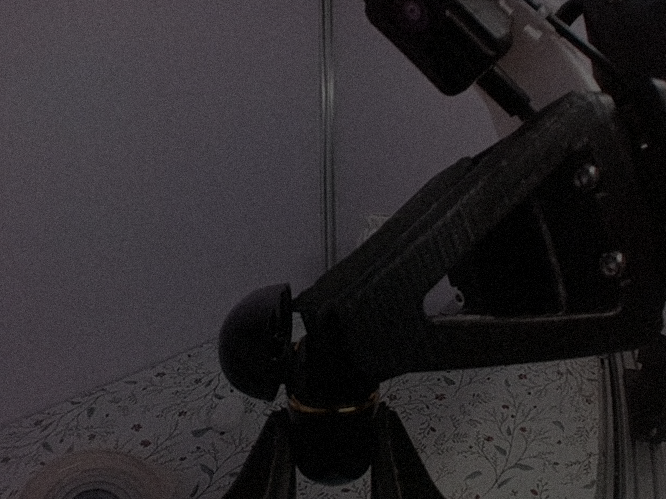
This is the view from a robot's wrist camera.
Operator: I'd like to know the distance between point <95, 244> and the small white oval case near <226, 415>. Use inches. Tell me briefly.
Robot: About 13.0 inches, straight-line.
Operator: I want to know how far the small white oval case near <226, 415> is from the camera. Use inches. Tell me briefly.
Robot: Depth: 17.7 inches.
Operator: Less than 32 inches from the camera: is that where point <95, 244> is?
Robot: yes
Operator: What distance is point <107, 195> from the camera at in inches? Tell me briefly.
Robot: I'd estimate 19.7 inches.
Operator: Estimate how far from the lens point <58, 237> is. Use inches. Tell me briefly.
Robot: Roughly 17.4 inches.
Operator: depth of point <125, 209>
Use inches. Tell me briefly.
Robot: Roughly 20.9 inches.
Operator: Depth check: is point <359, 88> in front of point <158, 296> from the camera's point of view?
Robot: no
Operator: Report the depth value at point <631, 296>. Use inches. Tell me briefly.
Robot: It's 2.5 inches away.
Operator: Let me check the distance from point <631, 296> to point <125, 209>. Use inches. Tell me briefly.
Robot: Somewhere around 24.6 inches.
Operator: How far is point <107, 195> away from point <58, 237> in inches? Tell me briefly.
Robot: Roughly 4.2 inches.
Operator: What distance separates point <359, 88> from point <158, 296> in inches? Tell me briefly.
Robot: That's roughly 26.0 inches.
